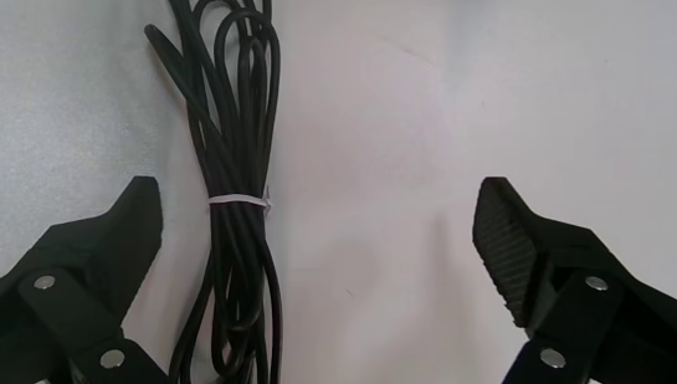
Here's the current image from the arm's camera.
What's the distance between the point at (229, 337) and the point at (226, 124)?
A. 253 millimetres
B. 71 millimetres
C. 133 millimetres
=> B. 71 millimetres
What's the distance between the point at (162, 51) and the point at (278, 260)?
A. 82 millimetres
B. 49 millimetres
C. 30 millimetres
=> A. 82 millimetres
What's the distance between the point at (521, 167) and the point at (488, 311)?
A. 26 millimetres
B. 12 millimetres
C. 58 millimetres
D. 6 millimetres
=> C. 58 millimetres
